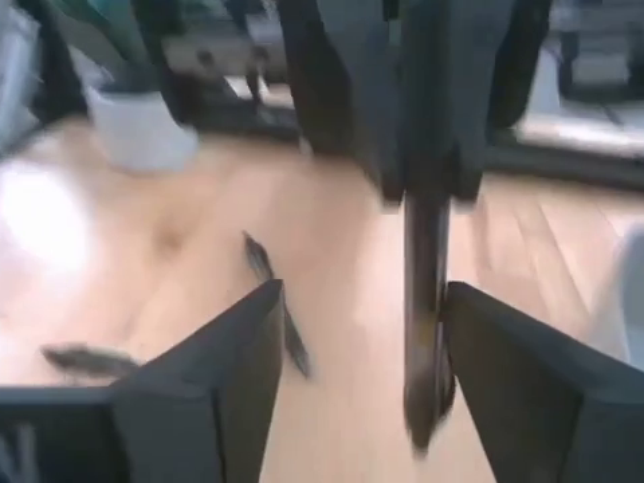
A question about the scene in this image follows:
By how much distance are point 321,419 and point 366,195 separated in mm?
242

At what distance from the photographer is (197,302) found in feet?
1.016

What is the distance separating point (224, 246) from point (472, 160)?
0.293 m

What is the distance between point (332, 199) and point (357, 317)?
14.9cm

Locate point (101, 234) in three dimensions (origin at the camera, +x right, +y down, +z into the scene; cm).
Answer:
(-18.4, -0.6, 36.1)

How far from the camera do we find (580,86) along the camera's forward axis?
159mm

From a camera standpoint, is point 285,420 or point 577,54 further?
point 285,420

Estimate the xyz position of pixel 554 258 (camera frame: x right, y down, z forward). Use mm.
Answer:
(201, 14, 375)

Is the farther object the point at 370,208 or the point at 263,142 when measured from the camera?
the point at 263,142

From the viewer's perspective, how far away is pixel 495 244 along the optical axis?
15.14 inches

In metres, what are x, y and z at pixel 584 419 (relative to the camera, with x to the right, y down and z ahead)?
(0.035, 0.024, 0.058)

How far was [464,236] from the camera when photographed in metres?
0.391

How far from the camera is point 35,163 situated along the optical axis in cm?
44.0

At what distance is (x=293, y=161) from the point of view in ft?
1.567

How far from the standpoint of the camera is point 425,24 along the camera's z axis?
8.3 cm

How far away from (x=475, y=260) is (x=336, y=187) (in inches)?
6.09

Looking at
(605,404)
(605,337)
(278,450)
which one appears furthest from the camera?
(605,337)

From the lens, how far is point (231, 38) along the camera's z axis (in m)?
0.152

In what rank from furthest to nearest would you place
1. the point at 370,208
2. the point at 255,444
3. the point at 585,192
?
the point at 585,192 > the point at 370,208 > the point at 255,444

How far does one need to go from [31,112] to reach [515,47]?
0.532m

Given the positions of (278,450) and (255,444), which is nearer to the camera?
(255,444)

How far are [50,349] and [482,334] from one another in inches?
10.74

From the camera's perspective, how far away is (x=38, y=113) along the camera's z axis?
1.628ft
